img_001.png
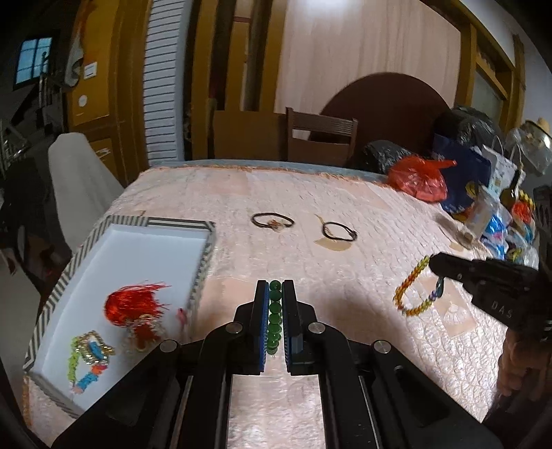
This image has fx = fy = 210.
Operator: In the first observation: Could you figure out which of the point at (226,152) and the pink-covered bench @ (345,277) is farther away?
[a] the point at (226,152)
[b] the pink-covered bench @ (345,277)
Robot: [a] the point at (226,152)
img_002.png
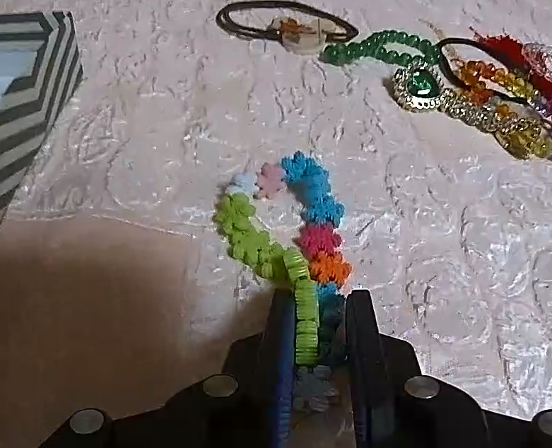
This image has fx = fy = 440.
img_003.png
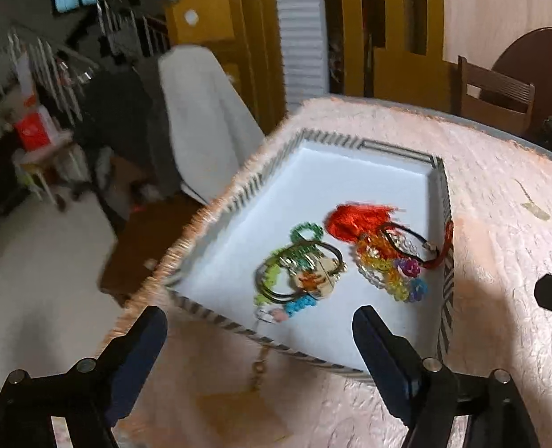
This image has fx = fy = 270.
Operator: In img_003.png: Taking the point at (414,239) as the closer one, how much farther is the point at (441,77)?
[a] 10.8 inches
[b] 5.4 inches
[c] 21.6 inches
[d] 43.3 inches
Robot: [c] 21.6 inches
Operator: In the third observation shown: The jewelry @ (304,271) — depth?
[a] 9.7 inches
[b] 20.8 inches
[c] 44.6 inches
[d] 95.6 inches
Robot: [a] 9.7 inches
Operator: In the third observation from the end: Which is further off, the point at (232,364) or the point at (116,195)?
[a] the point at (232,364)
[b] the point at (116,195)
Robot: [b] the point at (116,195)
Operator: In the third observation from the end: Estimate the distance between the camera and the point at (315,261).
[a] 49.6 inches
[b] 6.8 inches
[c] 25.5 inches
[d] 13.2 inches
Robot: [d] 13.2 inches
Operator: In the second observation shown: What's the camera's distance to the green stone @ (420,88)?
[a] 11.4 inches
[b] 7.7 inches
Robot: [b] 7.7 inches
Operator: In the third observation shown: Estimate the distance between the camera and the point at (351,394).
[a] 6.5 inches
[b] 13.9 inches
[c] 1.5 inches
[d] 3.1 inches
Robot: [a] 6.5 inches
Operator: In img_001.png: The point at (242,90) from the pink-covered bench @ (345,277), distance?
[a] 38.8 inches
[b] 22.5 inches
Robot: [a] 38.8 inches
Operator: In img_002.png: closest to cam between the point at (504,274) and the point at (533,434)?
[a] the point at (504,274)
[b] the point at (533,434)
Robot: [b] the point at (533,434)
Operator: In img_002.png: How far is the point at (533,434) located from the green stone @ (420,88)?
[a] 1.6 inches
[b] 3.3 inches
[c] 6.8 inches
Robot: [c] 6.8 inches
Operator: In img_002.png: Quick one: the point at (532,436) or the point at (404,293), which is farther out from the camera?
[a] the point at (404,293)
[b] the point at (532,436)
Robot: [a] the point at (404,293)
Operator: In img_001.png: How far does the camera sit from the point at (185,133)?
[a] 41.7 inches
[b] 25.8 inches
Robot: [a] 41.7 inches
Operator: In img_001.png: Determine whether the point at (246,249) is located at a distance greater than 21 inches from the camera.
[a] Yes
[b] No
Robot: [b] No
